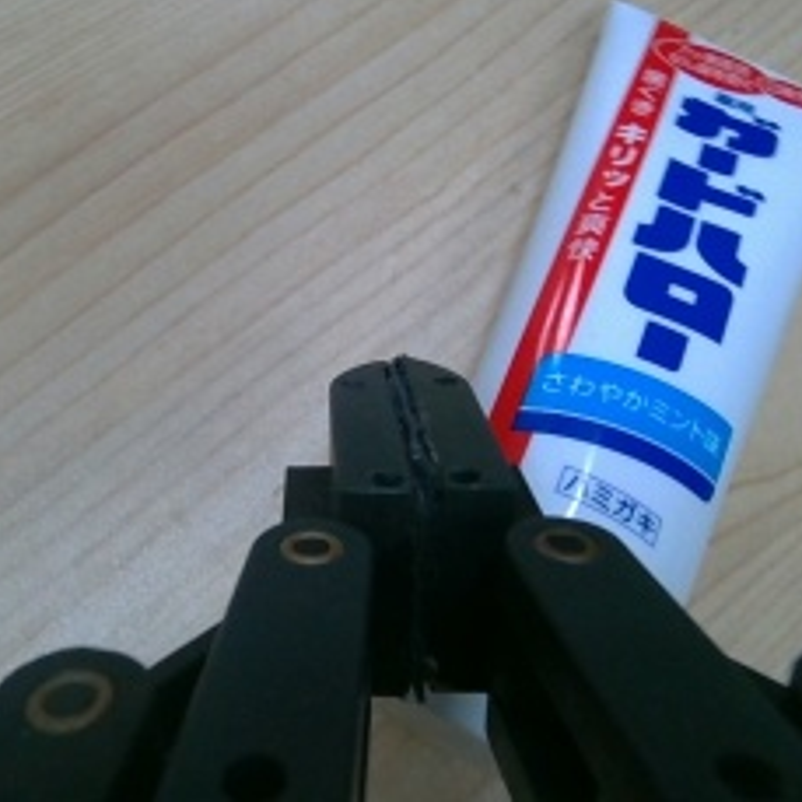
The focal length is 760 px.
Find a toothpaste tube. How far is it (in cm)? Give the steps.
Position in the image: (712, 152)
Opposite edges: (528, 253), (772, 349)
Size in the image = √((772 − 528)² + (349 − 253)²) = 262 px
Real size ≈ 4.7 cm
Distance from the camera = focal length × real size / size in the image = 760 × 4.7 / 262 = 13.6 cm
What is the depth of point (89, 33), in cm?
17.1
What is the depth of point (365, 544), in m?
0.073
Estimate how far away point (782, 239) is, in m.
0.141
